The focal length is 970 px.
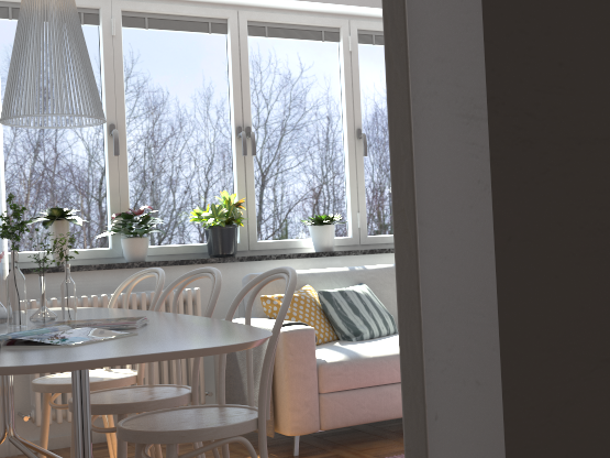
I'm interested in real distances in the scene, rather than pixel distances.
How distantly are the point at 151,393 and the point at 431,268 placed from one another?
2700mm

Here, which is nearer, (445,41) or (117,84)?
(445,41)

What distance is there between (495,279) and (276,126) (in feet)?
17.8

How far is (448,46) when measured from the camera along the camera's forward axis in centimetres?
72

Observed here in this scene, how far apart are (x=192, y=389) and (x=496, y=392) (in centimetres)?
266

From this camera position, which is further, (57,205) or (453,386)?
(57,205)

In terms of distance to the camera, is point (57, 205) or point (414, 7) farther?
point (57, 205)

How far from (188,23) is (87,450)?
372 centimetres

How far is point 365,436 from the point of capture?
4936mm

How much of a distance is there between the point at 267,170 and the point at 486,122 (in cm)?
537

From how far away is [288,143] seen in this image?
6.10m

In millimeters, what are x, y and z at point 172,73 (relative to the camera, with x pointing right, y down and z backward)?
(-770, -909, -5793)

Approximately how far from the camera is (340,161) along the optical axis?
625 centimetres

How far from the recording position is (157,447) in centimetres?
352

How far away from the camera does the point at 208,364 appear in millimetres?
5556

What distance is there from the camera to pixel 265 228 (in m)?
6.01

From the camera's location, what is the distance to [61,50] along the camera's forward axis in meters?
2.82

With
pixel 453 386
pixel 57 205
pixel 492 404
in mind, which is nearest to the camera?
pixel 492 404

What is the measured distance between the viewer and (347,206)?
625 centimetres

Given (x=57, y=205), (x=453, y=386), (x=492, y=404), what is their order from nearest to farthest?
1. (x=492, y=404)
2. (x=453, y=386)
3. (x=57, y=205)

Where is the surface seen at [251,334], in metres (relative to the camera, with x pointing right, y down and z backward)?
(-0.13, 0.25, -2.38)

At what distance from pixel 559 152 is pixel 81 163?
16.6 ft

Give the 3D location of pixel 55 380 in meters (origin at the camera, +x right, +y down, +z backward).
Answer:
(-0.95, 0.58, -3.86)
